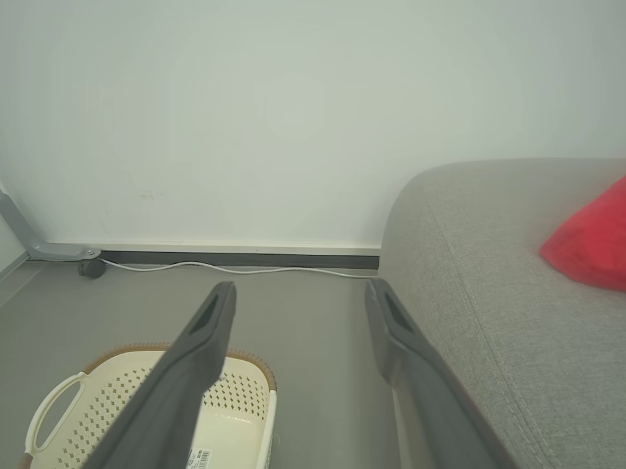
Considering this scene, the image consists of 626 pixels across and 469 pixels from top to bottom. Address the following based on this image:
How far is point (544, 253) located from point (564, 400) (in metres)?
0.139

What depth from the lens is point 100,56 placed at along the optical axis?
1.995 feet

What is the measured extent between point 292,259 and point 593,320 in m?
0.679

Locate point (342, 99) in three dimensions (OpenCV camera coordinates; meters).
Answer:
(0.052, -0.256, 0.633)

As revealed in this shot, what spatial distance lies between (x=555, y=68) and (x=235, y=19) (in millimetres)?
558

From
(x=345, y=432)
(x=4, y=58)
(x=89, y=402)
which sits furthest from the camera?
(x=4, y=58)

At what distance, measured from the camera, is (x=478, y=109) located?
0.631 metres

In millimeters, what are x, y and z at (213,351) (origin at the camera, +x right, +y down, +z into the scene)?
(-27, 31, 82)

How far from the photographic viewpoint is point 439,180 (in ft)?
1.596

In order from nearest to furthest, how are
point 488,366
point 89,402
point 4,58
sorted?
point 488,366 < point 89,402 < point 4,58

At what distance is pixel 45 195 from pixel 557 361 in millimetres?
1053

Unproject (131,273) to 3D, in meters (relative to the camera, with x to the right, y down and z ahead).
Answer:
(-0.511, 0.109, 0.865)

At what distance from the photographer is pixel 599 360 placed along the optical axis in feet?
0.701

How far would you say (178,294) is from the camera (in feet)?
2.595

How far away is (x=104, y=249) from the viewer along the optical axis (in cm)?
86.9

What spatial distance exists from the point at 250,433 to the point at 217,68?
2.138 ft

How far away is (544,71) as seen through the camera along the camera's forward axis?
1.925 ft

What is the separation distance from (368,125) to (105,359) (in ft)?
2.022

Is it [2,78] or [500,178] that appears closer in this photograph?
[500,178]

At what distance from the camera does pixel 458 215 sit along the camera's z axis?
1.292ft

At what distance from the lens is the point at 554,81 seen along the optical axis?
0.593 metres

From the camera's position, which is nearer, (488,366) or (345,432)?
(488,366)

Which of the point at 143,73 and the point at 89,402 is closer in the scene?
the point at 89,402
